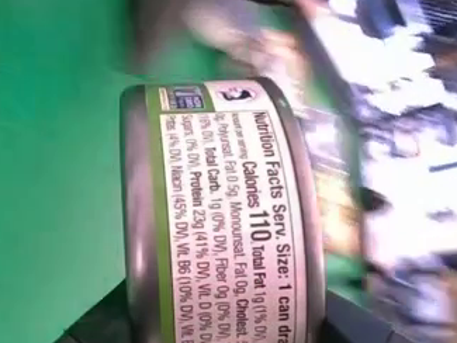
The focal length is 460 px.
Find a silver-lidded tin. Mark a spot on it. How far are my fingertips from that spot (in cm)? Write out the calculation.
Where the fingertips would meet: pixel (225, 294), depth ≈ 10.9 cm
Silver-lidded tin: pixel (221, 219), depth ≈ 7.6 cm
Ahead = object depth - fingertip depth = 7.6 - 10.9 = -3.3 cm
Right of the fingertips ≈ -0.4 cm
Down from the fingertips ≈ -1.8 cm
Total distance = √(ahead² + right² + down²) = √((-3.3)² + (-0.4)² + (-1.8)²) = 3.8 cm
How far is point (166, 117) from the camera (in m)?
0.085
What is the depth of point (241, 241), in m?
0.076
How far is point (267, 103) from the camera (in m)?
0.089
